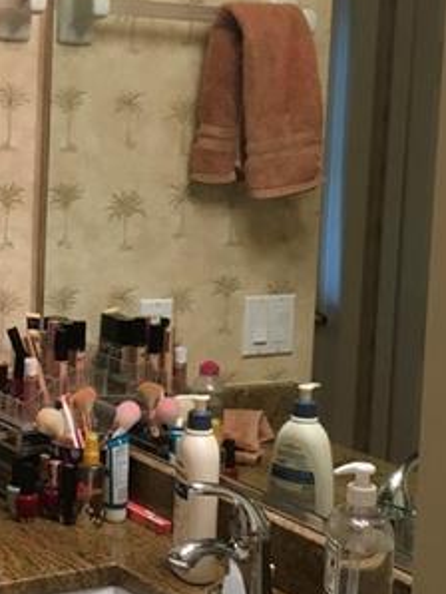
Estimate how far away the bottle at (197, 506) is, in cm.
167.4
